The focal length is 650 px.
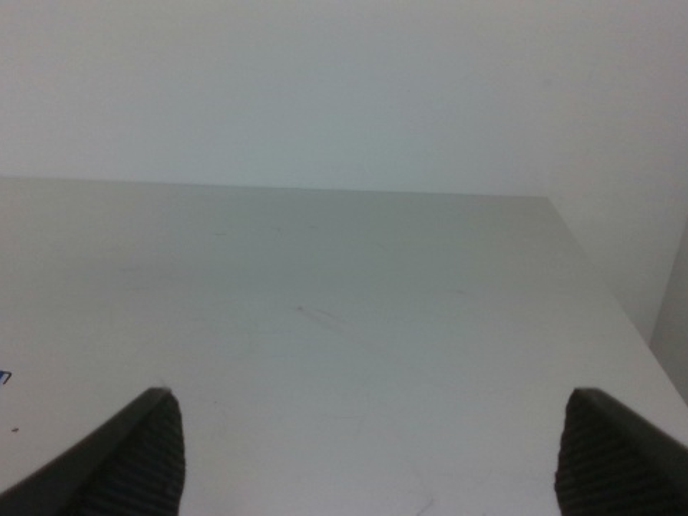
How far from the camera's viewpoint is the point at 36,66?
593 millimetres

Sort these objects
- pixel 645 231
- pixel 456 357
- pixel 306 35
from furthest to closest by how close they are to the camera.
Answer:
pixel 645 231 > pixel 306 35 > pixel 456 357

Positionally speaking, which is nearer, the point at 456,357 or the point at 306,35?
the point at 456,357

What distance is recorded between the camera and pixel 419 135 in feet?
2.097

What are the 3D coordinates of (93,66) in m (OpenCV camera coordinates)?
(-0.230, -0.176, 0.596)

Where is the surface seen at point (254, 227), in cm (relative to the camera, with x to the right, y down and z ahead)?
(-8.1, -2.8, 58.6)

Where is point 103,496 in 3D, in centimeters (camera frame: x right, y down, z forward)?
(-3.2, 3.2, 8.5)

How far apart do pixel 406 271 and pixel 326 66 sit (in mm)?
219

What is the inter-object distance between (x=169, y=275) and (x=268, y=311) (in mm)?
94

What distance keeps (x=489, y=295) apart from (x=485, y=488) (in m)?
0.196

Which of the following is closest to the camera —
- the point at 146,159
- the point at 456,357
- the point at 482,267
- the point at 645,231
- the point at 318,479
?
the point at 318,479

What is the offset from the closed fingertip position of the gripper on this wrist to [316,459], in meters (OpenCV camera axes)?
(-0.019, 0.070, 0.210)

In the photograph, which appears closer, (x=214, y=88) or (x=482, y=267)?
(x=482, y=267)

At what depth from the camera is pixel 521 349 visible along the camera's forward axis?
1.403ft

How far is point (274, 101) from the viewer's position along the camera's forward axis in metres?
0.617

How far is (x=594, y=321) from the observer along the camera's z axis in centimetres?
46.2

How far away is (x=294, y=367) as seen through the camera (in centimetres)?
39.8

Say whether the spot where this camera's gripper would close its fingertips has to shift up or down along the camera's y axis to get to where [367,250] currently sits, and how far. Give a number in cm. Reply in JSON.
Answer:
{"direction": "up", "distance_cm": 3.9}

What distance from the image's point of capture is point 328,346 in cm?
42.0

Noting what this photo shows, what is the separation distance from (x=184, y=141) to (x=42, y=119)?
13.4cm

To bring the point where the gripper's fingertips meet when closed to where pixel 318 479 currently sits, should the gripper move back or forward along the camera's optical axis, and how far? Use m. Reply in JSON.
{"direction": "forward", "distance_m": 0.198}

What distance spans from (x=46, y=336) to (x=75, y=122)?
279 mm

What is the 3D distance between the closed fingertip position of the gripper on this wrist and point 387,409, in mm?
254

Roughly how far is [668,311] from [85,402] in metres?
0.610

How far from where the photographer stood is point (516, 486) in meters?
0.319

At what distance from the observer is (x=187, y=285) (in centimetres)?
48.3

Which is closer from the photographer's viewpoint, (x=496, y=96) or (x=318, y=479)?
(x=318, y=479)
